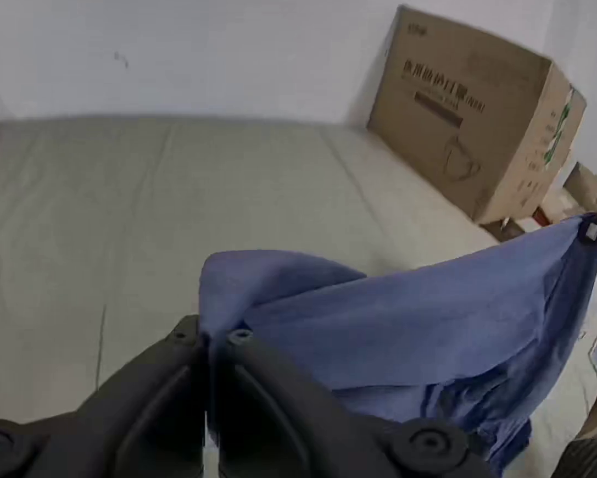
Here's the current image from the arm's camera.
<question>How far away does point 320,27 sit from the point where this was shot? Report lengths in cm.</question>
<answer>Around 84.3 cm.</answer>
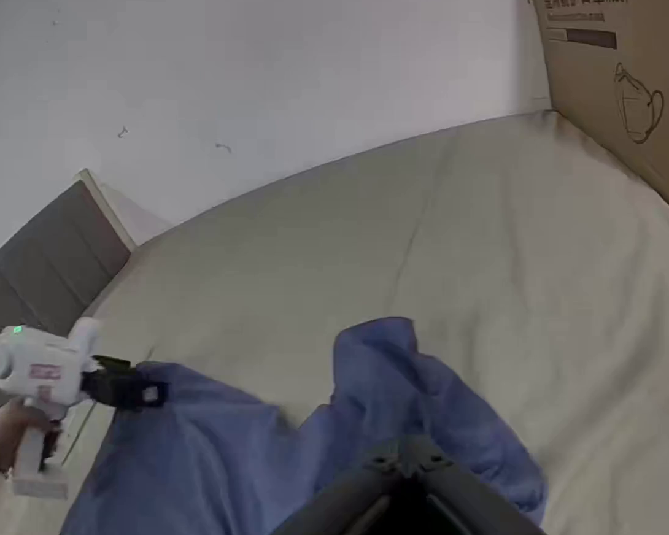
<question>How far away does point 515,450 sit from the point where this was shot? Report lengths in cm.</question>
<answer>Around 18.5 cm.</answer>
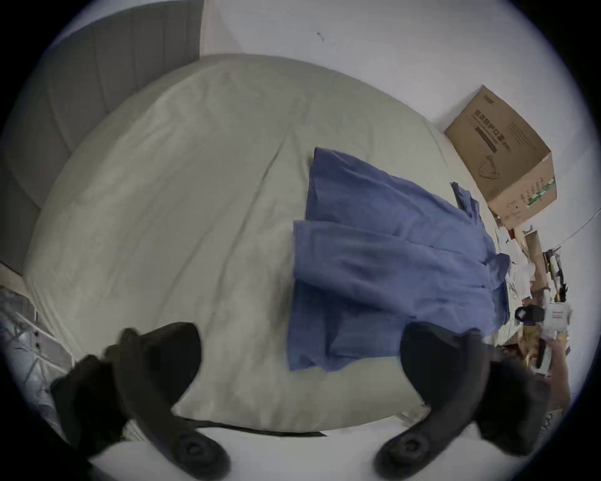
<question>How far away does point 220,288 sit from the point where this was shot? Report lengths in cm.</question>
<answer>Around 16.1 cm.</answer>
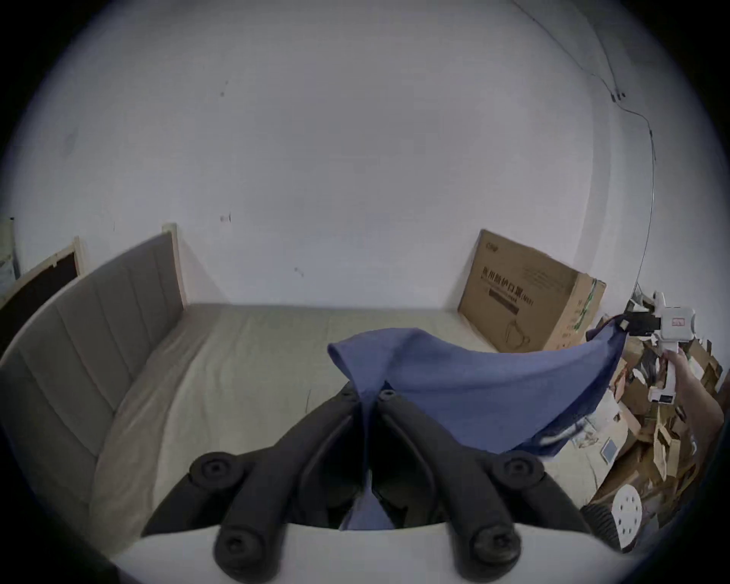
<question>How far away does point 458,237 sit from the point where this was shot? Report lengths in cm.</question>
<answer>Around 103.1 cm.</answer>
